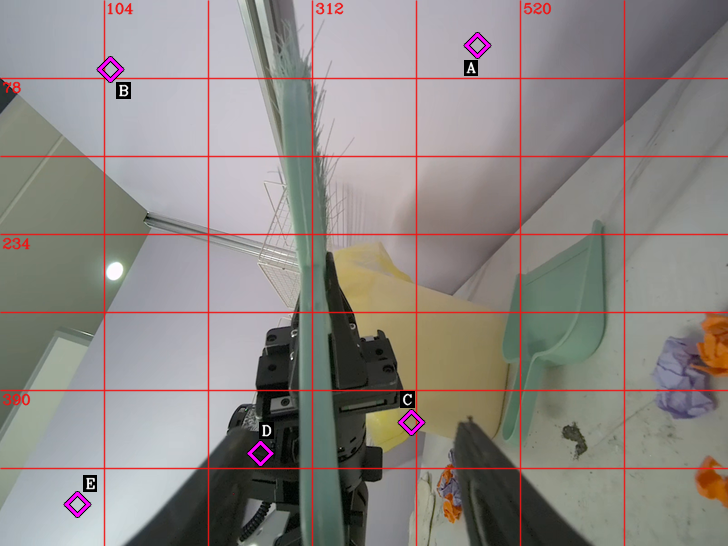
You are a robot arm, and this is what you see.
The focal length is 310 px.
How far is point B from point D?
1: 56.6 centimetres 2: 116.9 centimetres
1
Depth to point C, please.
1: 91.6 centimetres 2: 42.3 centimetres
2
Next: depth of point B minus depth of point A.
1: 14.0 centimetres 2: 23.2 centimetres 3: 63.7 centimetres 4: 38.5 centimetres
1
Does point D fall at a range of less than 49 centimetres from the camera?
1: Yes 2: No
1
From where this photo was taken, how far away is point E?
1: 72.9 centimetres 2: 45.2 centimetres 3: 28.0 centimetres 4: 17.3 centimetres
1
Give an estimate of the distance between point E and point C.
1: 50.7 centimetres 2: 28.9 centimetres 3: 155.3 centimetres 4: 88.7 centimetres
4
